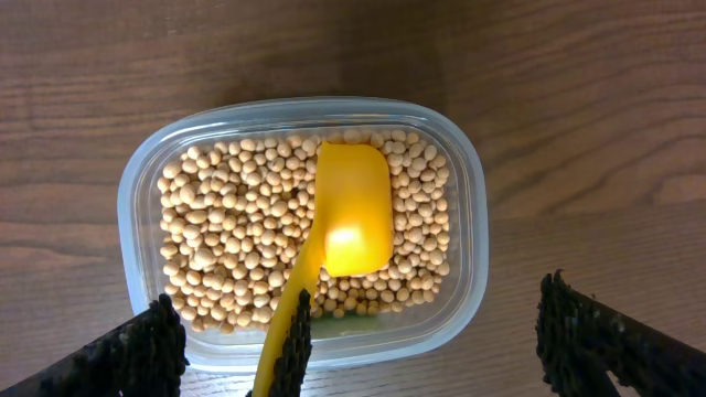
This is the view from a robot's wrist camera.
Q1. How far away is the yellow scoop @ (353, 210) from the hand's fingertips?
[A] 4.4 inches [B] 1.4 inches [C] 2.5 inches
A1. [C]

